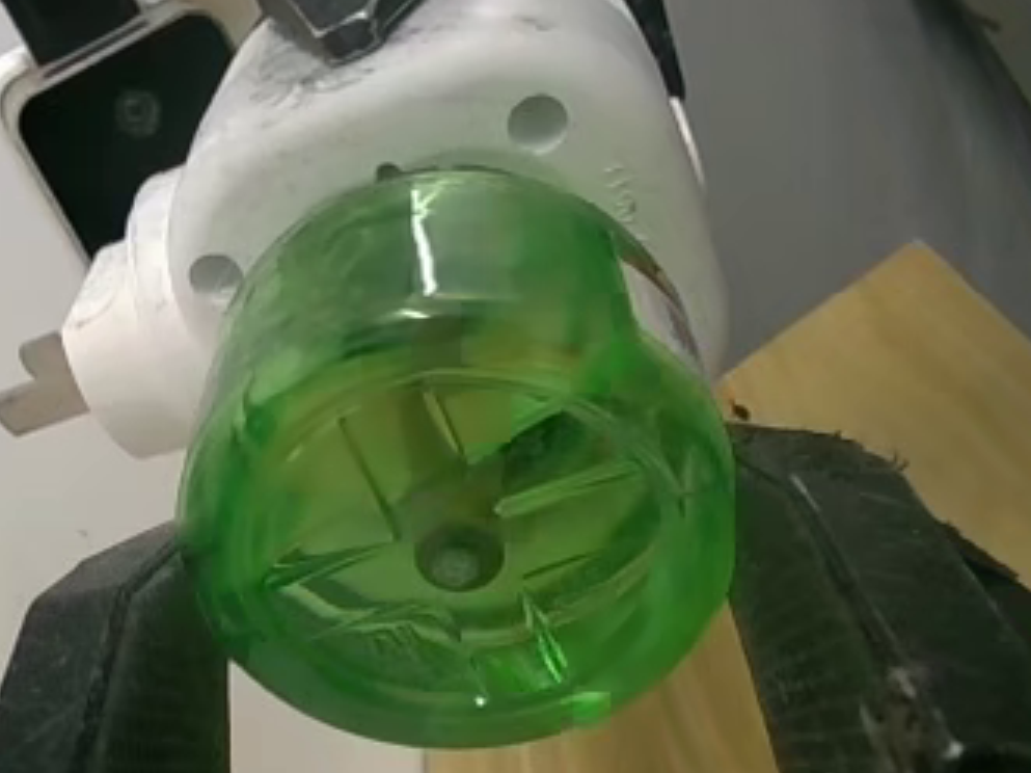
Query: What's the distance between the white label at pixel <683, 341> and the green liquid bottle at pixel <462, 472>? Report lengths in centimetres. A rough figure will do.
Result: Roughly 2cm in a straight line.
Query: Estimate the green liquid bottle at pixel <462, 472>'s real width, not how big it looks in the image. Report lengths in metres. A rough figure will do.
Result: Looks like 0.04m.
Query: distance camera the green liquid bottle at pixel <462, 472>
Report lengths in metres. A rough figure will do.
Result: That's 0.09m.
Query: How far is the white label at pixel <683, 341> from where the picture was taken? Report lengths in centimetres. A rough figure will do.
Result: Looks like 10cm.
